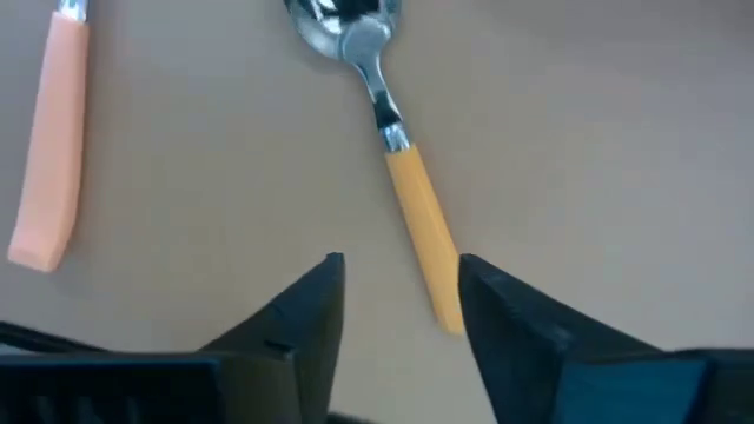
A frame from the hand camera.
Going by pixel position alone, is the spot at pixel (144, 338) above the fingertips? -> no
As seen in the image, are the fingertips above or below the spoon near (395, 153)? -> below
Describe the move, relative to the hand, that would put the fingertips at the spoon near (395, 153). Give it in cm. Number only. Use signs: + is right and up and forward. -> (-0.2, +2.1, +6.6)
